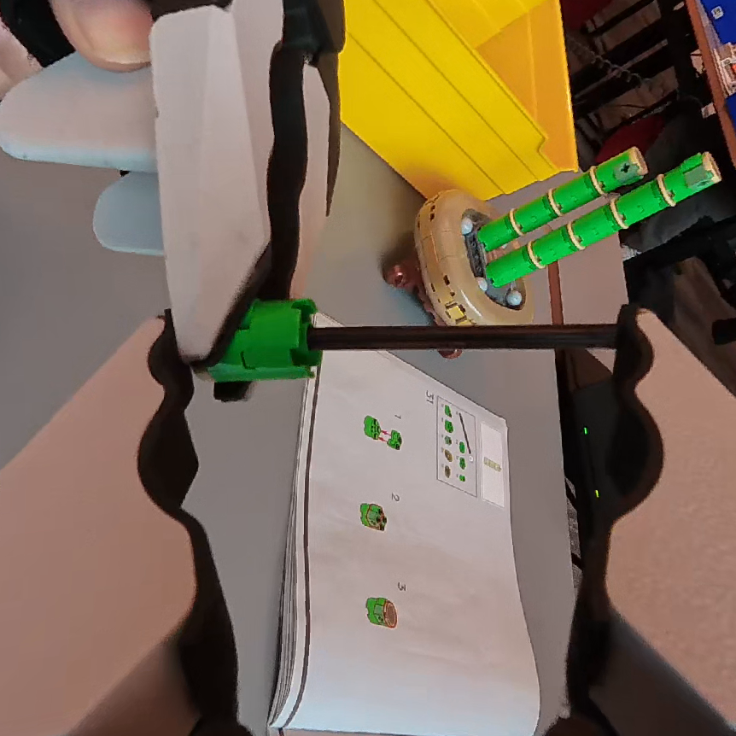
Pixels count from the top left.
Camera distance of the spot at column 143, row 441? Round it. Don't use digits.
Answer: ten centimetres
Range to the spot at column 347, row 631? Round it. Don't use digits.
Answer: thirty centimetres
does the spot at column 169, row 341 exceed 7 centimetres in distance from the camera
Write 1 for yes and 0 for no.
Answer: 1
Estimate the real-world distance between the spot at column 542, row 287 and the spot at column 261, row 108. Round it. Don't use digits.
Answer: forty-nine centimetres
The spot at column 347, row 631 and the spot at column 415, row 336: distance? Round it. Don't use digits.
Answer: twenty-one centimetres
The spot at column 169, row 341 is how far from the spot at column 143, row 441? Round it. Don't use digits.
Answer: three centimetres
